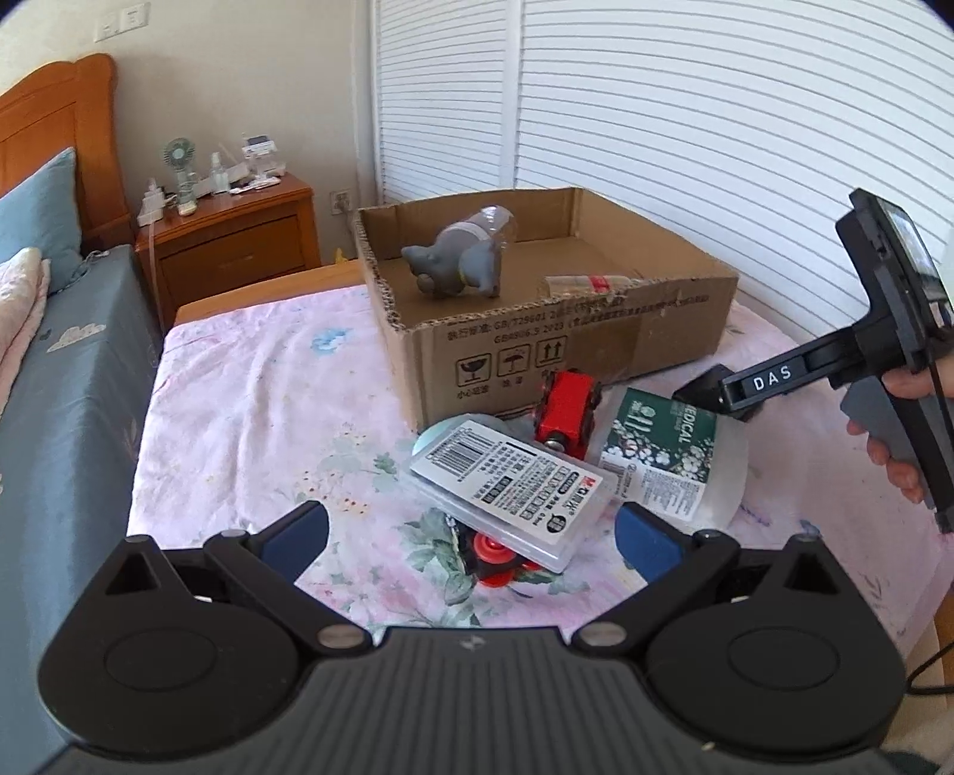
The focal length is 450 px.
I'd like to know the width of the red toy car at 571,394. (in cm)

2.8

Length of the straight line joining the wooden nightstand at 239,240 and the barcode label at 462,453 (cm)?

101.9

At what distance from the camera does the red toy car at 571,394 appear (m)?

0.224

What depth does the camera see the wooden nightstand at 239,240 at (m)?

0.942

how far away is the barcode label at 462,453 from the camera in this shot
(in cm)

20.7

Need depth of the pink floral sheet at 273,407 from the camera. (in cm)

28.3

